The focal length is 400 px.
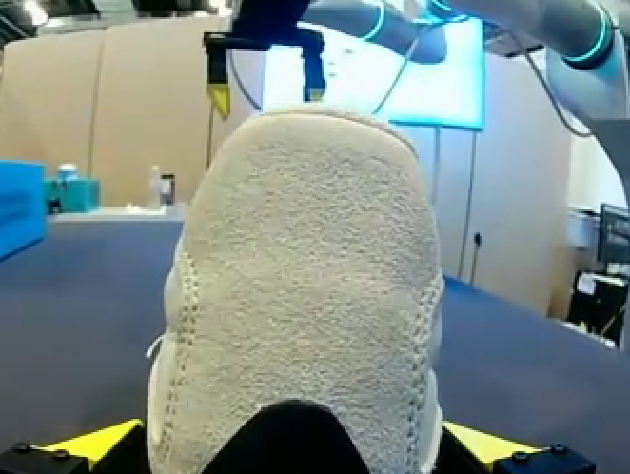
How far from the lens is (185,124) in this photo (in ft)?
7.181

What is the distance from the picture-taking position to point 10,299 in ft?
0.961

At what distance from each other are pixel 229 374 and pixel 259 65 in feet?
7.660

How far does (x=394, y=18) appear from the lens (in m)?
0.695

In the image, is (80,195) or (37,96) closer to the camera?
(80,195)

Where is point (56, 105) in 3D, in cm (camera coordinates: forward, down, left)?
(208.7, -88.3, 162.2)

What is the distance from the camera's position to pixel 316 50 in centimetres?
42.0

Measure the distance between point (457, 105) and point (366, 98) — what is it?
0.411 m

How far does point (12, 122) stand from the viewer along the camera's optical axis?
206.2cm

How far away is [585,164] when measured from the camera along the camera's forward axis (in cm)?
243.5

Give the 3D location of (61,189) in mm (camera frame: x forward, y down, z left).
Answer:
(1599, -248, 1167)

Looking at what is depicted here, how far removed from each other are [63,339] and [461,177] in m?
2.528

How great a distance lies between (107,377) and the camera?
197mm

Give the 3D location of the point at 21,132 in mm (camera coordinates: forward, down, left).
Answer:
(2080, -748, 1907)

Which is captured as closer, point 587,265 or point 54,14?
point 587,265

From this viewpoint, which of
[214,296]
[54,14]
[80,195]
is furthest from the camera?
[54,14]

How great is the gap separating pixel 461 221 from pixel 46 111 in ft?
9.120

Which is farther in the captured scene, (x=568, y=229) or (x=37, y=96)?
(x=568, y=229)

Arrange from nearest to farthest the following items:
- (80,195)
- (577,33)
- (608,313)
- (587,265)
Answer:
(577,33) → (80,195) → (608,313) → (587,265)

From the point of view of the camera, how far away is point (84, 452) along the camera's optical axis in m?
0.071

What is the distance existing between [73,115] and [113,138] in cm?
34.3

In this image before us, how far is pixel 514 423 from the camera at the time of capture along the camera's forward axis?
183 mm

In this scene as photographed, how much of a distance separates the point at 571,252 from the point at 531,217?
1.471ft
